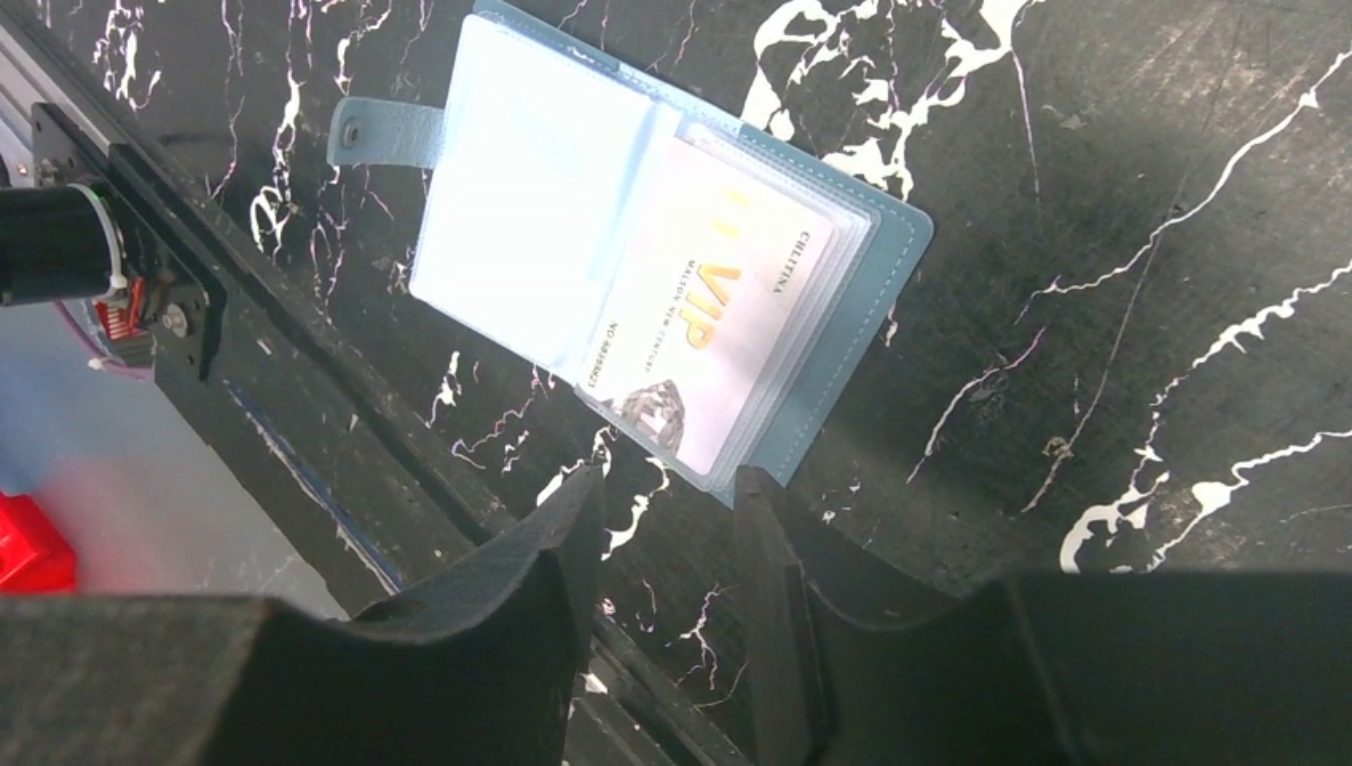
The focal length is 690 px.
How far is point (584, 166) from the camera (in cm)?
20.7
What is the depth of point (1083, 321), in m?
0.16
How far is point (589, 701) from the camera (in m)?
0.30
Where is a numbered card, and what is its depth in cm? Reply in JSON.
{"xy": [729, 240], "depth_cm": 18.8}
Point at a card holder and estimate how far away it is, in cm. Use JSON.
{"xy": [678, 262], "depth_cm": 19.8}
